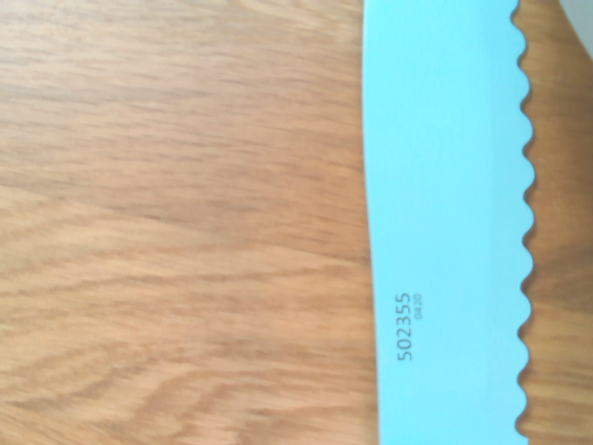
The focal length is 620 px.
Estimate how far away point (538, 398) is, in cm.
13.5
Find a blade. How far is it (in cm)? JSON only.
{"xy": [448, 130], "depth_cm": 13.4}
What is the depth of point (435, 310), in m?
0.13
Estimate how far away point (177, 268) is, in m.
0.14
